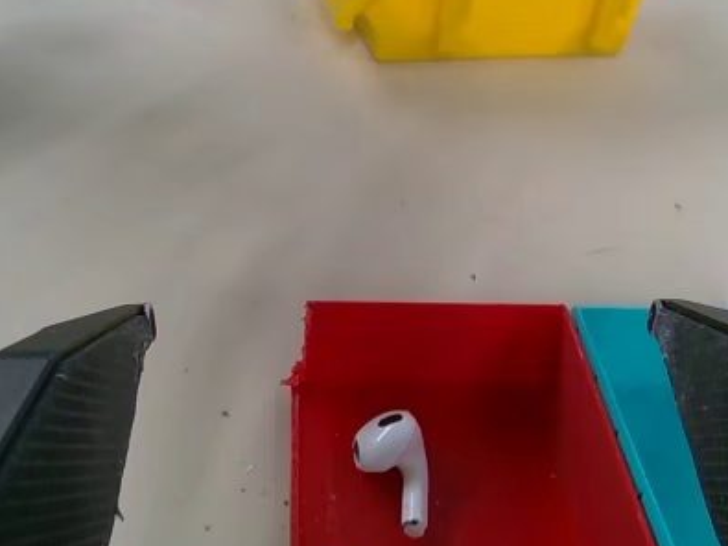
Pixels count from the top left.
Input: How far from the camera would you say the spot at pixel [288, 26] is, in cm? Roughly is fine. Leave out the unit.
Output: 41
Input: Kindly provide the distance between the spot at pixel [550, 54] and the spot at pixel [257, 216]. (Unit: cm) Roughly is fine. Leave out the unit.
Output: 22
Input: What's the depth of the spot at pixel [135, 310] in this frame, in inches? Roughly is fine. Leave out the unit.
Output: 4
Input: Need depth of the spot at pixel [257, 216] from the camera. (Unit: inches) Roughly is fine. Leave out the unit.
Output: 11
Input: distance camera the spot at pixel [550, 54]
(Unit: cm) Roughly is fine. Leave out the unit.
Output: 41
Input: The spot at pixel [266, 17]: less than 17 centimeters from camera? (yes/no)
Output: No
